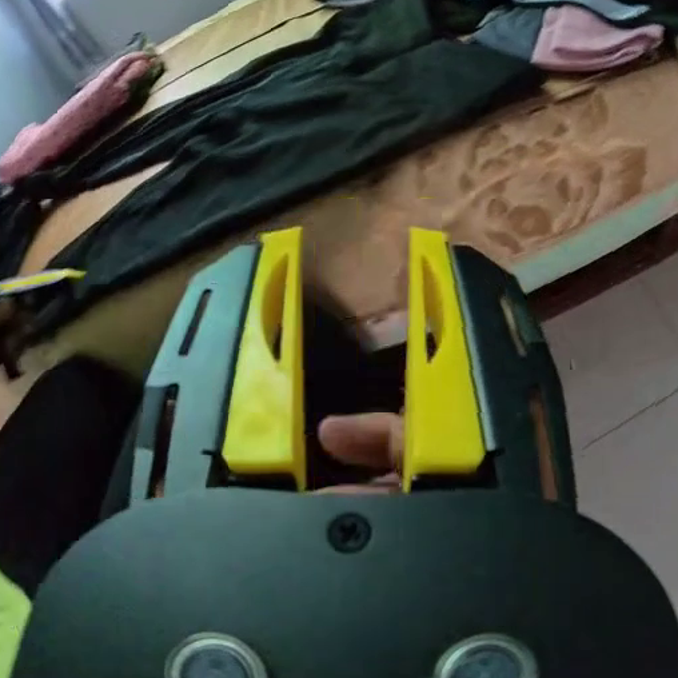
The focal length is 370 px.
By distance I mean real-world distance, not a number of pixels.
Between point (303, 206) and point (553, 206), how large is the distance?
0.259m

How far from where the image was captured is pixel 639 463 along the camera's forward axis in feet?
1.824

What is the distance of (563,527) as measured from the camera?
4.9cm

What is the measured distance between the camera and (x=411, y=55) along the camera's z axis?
0.374 m

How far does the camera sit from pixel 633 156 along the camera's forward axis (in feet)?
0.963

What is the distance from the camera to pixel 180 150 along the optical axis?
476 millimetres

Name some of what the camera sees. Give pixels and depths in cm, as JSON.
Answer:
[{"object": "pants", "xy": [276, 135], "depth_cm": 39.1}]

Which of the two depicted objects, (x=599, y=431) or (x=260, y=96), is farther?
(x=599, y=431)

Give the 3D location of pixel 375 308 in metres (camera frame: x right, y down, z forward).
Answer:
(0.041, -0.033, 0.417)

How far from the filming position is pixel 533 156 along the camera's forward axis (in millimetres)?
301

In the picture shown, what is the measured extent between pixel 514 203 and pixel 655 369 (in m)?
0.576

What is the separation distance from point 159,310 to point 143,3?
7.760 ft

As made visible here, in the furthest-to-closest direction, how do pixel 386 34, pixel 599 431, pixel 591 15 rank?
pixel 599 431
pixel 386 34
pixel 591 15

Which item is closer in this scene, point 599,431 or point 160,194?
point 160,194

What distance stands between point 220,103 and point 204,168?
0.703 feet

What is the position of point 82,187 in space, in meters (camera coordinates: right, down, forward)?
(-0.579, -0.302, 0.672)

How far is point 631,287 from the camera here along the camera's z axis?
67.0 centimetres

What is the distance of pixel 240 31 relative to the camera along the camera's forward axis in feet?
2.637
